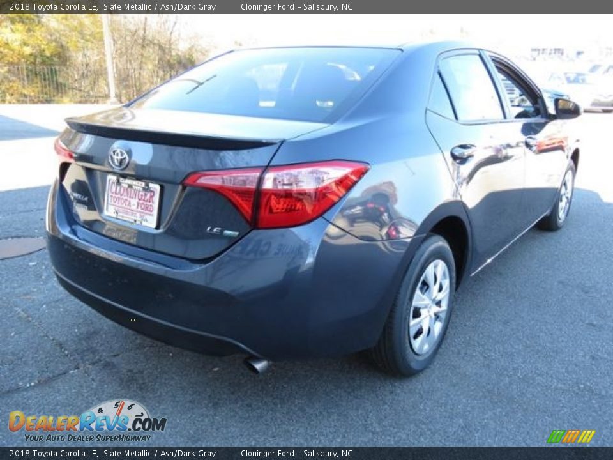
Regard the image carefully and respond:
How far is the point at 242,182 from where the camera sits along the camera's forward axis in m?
1.86

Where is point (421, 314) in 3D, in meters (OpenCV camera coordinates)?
(0.57, 0.42, 2.56)

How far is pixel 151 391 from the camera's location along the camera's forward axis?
2451mm

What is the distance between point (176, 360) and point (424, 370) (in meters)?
1.30

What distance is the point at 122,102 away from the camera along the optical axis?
20.8 metres

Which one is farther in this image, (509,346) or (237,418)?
(509,346)

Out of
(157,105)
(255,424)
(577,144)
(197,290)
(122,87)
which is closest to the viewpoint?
(197,290)

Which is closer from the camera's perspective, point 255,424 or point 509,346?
point 255,424

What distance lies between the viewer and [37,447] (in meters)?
2.12

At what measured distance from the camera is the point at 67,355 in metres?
2.71

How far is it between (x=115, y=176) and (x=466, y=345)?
2096 millimetres

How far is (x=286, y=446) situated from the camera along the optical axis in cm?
216

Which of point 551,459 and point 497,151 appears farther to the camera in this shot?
point 497,151

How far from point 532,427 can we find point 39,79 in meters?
21.6

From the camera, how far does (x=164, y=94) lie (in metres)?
2.87

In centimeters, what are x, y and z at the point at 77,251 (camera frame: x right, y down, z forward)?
(-101, 9, 228)

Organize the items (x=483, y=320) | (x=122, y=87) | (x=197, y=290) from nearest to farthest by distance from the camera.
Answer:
(x=197, y=290), (x=483, y=320), (x=122, y=87)

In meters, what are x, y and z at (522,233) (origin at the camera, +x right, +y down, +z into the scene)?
(1.62, 0.03, 3.88)

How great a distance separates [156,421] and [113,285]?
2.10 feet

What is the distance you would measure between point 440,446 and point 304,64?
201 centimetres

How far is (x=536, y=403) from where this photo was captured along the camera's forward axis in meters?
2.46

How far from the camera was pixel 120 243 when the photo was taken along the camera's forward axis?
2.15m

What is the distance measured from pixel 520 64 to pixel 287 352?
10.5 feet
